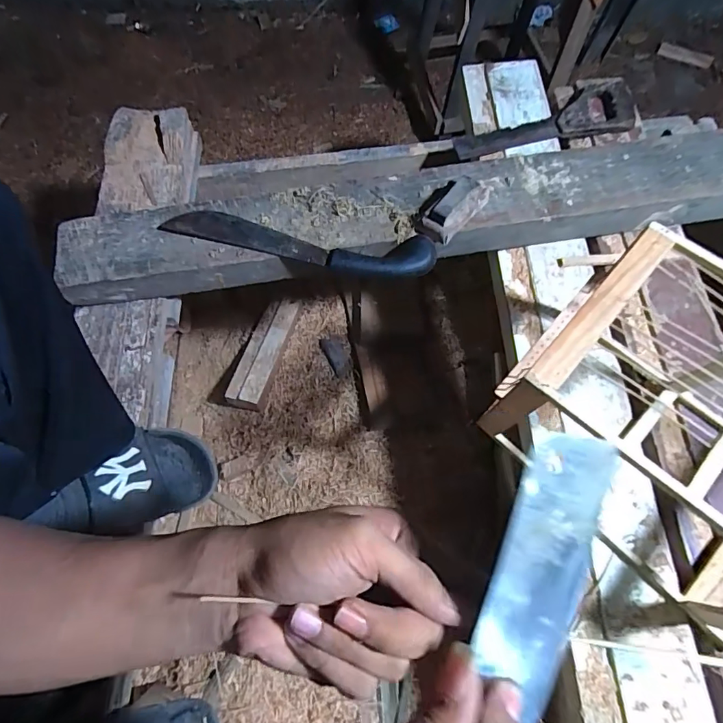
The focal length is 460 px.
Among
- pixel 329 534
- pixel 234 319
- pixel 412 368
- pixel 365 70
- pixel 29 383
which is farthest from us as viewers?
pixel 365 70

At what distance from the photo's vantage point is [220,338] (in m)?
1.162

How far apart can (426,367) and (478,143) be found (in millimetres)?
482

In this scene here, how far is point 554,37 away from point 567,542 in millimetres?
2584

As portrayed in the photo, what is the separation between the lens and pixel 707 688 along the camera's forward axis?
0.550 metres

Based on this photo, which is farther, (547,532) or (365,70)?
(365,70)

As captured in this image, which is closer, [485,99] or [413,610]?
[413,610]

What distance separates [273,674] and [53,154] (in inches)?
65.88

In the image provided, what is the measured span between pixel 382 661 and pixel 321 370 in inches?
35.22

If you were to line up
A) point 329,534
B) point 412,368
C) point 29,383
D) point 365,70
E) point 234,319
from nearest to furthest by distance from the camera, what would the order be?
1. point 329,534
2. point 29,383
3. point 412,368
4. point 234,319
5. point 365,70

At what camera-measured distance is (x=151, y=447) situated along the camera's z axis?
56.8cm

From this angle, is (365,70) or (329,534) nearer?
(329,534)

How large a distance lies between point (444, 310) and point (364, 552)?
1029 mm

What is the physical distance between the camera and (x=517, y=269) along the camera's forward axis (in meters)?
0.712

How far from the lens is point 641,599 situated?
566mm

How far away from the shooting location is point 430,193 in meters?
0.660

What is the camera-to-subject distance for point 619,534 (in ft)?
1.919

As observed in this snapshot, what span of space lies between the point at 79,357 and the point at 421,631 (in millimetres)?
329

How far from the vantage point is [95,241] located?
607mm

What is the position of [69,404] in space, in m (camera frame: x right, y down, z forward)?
(-0.260, 0.036, 0.393)

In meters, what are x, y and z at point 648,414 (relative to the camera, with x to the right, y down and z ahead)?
(0.362, 0.063, 0.624)

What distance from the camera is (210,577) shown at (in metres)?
0.228

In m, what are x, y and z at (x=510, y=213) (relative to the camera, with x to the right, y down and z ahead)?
(0.205, -0.210, 0.653)
